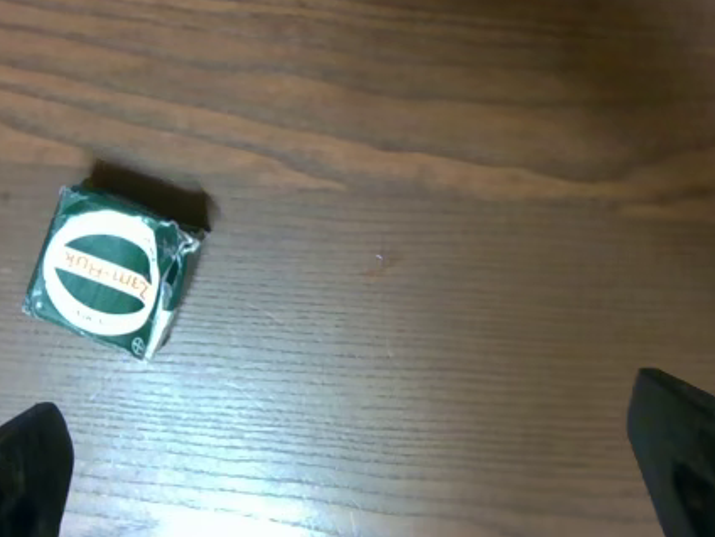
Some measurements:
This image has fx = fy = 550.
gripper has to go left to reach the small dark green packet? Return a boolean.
True
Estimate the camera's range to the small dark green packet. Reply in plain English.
Maybe 23.9 cm.
